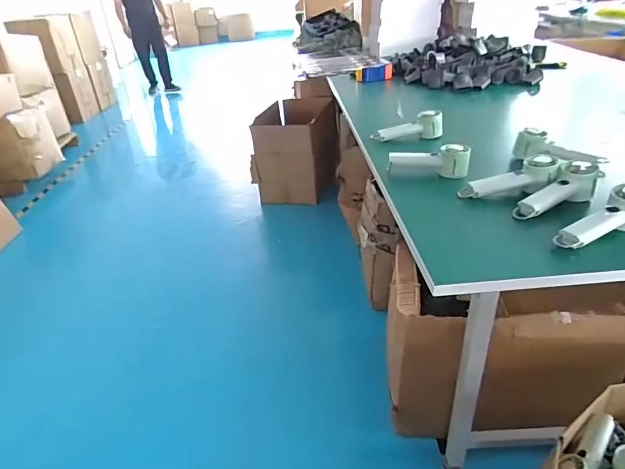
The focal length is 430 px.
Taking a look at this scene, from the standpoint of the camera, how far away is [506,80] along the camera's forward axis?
65.14 inches

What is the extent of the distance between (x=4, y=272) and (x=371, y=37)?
222.7 centimetres

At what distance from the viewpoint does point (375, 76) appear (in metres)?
1.843

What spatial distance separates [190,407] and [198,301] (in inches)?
24.90

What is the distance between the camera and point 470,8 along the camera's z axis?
2.096 meters

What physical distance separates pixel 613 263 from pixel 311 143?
1.685 meters

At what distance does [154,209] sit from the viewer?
9.127 feet

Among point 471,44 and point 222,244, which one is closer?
point 471,44

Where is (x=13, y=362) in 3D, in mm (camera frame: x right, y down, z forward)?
(-1529, 653, 2142)

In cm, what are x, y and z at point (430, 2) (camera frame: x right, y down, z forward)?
(57.2, -112.3, 218.9)

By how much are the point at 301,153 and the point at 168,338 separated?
137.2 centimetres

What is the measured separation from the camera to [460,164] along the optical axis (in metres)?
0.965

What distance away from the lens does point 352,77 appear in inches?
74.77

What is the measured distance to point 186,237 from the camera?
2655 mm

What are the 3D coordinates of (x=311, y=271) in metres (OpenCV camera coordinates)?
(-0.005, 0.215, 2.456)

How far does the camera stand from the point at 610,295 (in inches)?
38.44

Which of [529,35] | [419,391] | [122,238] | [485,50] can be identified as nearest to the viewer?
[419,391]

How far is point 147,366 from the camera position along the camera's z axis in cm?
256.3

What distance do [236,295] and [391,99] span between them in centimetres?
142.7

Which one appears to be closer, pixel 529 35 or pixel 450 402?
pixel 450 402

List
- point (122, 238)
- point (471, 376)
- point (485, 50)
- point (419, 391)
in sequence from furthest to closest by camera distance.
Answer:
point (122, 238), point (485, 50), point (419, 391), point (471, 376)

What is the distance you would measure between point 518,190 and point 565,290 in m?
0.257

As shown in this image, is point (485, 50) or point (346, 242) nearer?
point (485, 50)
